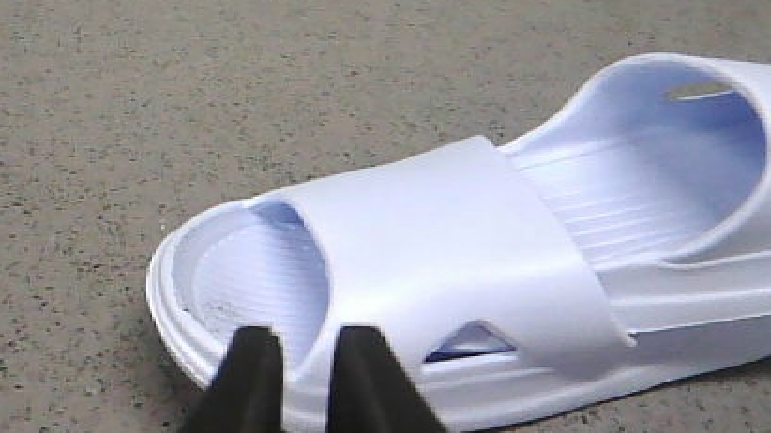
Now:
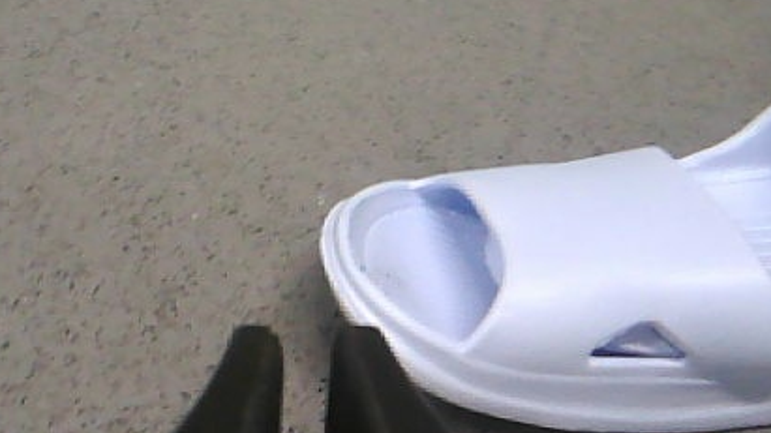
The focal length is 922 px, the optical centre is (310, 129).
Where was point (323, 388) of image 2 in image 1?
[165, 430]
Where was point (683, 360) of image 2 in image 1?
[515, 353]
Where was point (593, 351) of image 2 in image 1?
[427, 357]
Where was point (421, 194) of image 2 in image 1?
[256, 212]
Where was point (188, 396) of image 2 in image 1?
out of view
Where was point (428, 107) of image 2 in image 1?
[273, 110]
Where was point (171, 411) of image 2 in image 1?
out of view
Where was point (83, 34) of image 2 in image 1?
out of view
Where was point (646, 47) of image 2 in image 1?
[488, 23]
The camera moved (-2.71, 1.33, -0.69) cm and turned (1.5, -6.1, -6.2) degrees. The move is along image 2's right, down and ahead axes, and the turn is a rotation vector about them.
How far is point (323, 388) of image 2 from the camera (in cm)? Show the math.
Match in image 1: (165, 430)
Lens distortion: small
Without the rotation = (165, 430) rotated by (-1.5, 6.1, 6.2) degrees = (231, 441)
Disparity in x = 231 - 323 = -92 px
Pixels from centre = 231 - 310 = -79 px
Depth = (focal length * move right - pixels from centre * move ahead) / disparity = (922 * (-2.71) - (-79) * (-0.69)) / (-92) = (-2498.62 - 54.51) / (-92) = -2553.13 / (-92) = 27.8 cm
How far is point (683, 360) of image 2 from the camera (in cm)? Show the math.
Match in image 1: (515, 353)
Lens distortion: small
Without the rotation = (515, 353) rotated by (-1.5, 6.1, 6.2) degrees = (595, 413)
Disparity in x = 595 - 683 = -88 px
Pixels from centre = 595 - 310 = 285 px
Depth = (focal length * move right - pixels from centre * move ahead) / disparity = (922 * (-2.71) - 285 * (-0.69)) / (-88) = (-2498.62 - (-196.65)) / (-88) = -2301.97 / (-88) = 26.2 cm
